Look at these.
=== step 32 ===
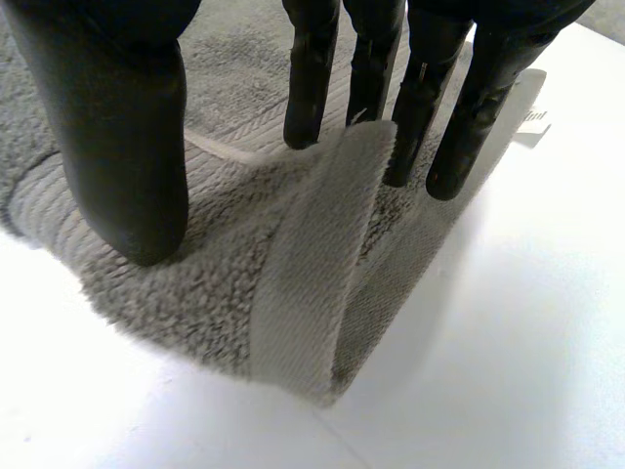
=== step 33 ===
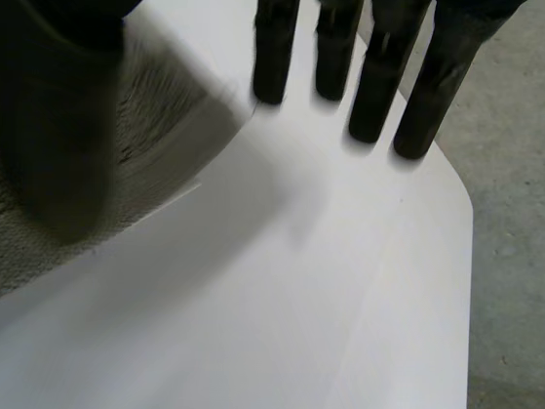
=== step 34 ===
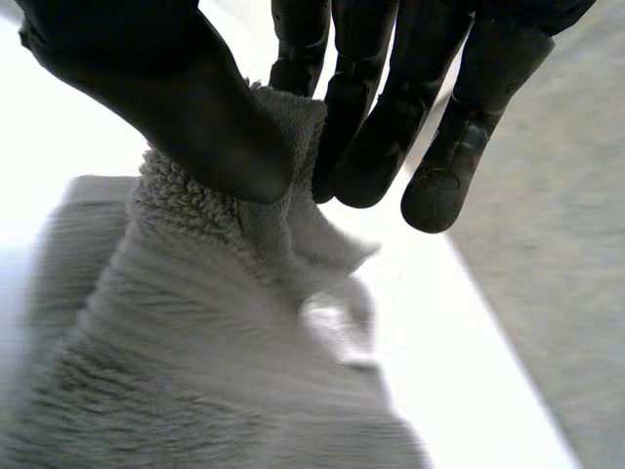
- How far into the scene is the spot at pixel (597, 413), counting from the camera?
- 48.1 cm
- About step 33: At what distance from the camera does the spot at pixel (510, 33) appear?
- 44.7 cm
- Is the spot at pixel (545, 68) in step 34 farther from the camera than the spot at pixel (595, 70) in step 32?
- yes
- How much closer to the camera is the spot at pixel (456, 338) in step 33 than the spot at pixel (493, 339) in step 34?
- 20.4 cm
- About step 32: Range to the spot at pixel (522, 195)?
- 26.8 cm
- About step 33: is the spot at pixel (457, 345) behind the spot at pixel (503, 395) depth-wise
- no
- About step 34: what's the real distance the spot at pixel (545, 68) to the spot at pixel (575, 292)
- 39.4 cm
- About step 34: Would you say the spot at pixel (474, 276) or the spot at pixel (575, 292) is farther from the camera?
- the spot at pixel (474, 276)
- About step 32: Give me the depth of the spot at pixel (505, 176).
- 27.4 cm
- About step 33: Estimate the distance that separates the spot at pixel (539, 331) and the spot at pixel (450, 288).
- 37.0 cm
